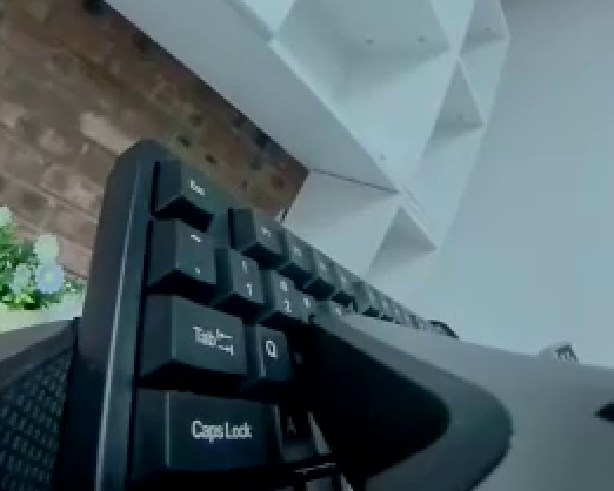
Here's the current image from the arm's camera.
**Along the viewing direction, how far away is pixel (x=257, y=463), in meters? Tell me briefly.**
Its depth is about 0.104 metres.

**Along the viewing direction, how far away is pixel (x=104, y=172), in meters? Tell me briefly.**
Its depth is about 0.551 metres.

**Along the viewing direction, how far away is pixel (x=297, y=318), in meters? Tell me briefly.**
Its depth is about 0.128 metres.

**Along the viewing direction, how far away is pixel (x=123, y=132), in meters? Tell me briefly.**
Its depth is about 0.547 metres.

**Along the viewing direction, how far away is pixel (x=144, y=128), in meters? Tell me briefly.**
Its depth is about 0.572 metres.

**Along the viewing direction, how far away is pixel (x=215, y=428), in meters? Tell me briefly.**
Its depth is about 0.096 metres.

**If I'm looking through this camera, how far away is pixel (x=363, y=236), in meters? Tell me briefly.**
Close to 0.686 metres.

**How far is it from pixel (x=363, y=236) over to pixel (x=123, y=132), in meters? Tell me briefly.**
Best guess: 0.481 metres.

